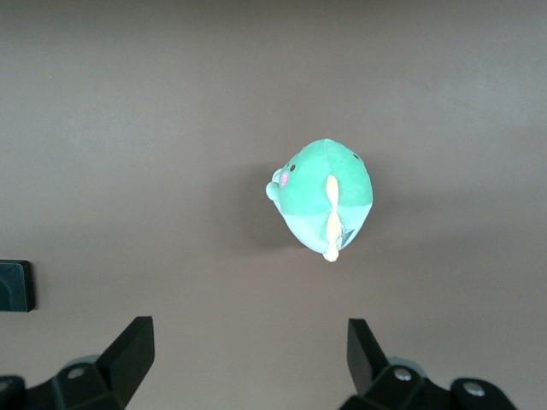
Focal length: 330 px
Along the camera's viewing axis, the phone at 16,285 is 20.8 inches out.
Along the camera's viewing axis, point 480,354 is 21.7 inches out.
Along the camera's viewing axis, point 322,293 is 21.2 inches out.
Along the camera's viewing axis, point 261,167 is 20.0 inches out.
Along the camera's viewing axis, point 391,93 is 19.3 inches out.
